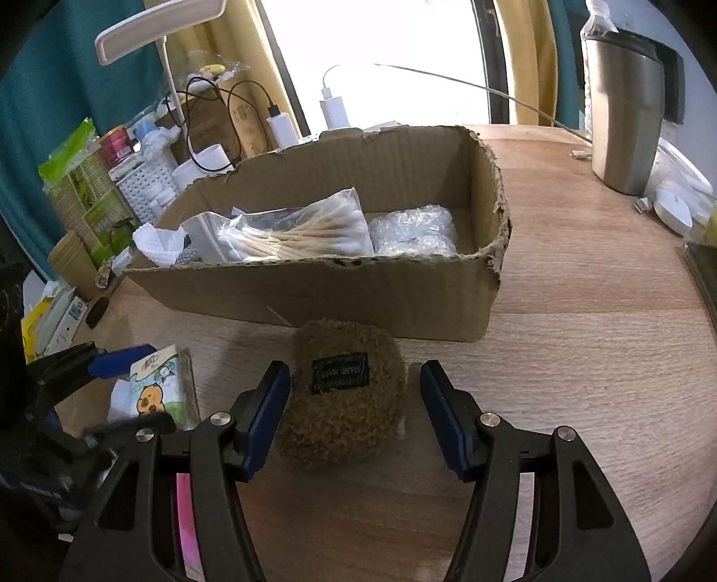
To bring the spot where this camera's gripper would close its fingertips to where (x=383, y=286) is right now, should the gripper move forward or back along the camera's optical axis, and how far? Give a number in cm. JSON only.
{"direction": "back", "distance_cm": 2.6}

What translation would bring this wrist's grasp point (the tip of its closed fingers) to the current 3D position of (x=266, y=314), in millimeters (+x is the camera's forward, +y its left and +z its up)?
(28, 52, 24)

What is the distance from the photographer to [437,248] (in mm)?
114

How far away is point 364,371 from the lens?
107 millimetres

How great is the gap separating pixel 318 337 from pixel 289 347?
42 mm

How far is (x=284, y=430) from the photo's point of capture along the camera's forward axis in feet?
0.325

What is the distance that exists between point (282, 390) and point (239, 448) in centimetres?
3.8

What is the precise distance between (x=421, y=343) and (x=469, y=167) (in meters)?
0.124

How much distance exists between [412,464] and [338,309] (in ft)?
0.256

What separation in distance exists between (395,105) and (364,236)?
4.325 feet

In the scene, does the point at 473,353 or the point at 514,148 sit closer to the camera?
the point at 473,353

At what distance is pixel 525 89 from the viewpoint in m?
0.546

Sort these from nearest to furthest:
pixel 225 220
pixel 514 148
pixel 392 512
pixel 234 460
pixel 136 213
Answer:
pixel 234 460 < pixel 392 512 < pixel 225 220 < pixel 514 148 < pixel 136 213

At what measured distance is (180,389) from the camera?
0.135m

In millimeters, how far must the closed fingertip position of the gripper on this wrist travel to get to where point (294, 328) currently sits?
56

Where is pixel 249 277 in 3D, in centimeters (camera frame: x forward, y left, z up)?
(11.8, 4.7, 0.7)

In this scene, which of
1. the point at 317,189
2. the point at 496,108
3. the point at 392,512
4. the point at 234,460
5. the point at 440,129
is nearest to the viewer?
the point at 234,460

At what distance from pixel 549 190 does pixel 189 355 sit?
1.086ft

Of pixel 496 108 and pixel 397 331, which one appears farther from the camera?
pixel 496 108

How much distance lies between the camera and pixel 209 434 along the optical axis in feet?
0.218

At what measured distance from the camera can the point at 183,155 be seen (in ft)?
1.256

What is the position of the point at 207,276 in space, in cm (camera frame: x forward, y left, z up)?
(12.7, 7.5, 0.8)

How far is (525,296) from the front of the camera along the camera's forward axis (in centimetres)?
13.7

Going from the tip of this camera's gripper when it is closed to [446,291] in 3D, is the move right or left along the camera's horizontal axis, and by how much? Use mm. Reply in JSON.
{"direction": "right", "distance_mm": 33}

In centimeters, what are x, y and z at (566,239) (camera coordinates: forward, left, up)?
(15.3, -15.3, 3.9)

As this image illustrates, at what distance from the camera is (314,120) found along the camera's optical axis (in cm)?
80.5
